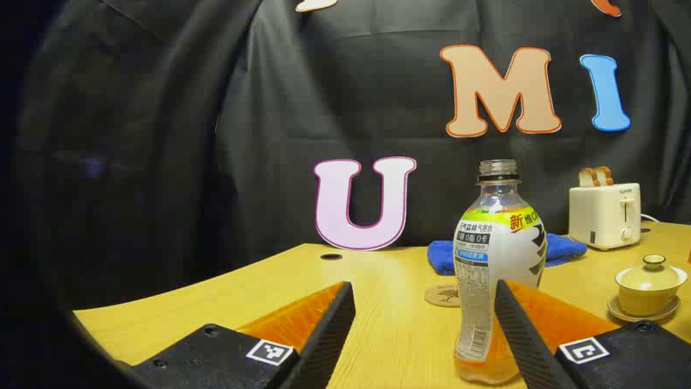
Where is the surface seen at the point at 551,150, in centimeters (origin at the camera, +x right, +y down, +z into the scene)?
(53.7, -12.2, 57.1)

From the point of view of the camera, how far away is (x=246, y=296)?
38.4 cm

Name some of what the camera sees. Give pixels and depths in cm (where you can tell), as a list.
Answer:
- teacup [648, 289]
- round coaster [442, 294]: 35.7 cm
- white toaster [604, 214]: 35.5 cm
- desk [218, 296]: 37.1 cm
- bottle [492, 270]
- blue cloth [443, 254]: 50.8 cm

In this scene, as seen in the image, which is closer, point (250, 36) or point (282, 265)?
point (282, 265)

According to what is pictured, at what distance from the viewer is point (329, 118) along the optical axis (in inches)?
30.45

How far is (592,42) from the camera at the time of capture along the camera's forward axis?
18.37 inches

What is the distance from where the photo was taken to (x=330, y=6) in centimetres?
76.5

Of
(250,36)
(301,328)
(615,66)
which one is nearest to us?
(301,328)

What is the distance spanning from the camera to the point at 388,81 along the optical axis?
0.71m

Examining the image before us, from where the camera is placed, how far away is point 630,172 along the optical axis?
47.2 centimetres

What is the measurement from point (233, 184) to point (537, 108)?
35.54 inches

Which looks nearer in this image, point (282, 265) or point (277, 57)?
point (282, 265)

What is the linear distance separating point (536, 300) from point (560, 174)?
0.69 meters

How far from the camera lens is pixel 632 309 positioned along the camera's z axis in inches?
5.03

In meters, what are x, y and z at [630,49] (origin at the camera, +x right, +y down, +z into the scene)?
(0.873, -0.520, 0.393)

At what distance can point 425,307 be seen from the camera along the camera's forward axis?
324mm

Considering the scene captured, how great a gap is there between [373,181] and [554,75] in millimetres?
635

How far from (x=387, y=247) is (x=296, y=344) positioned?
0.68 m
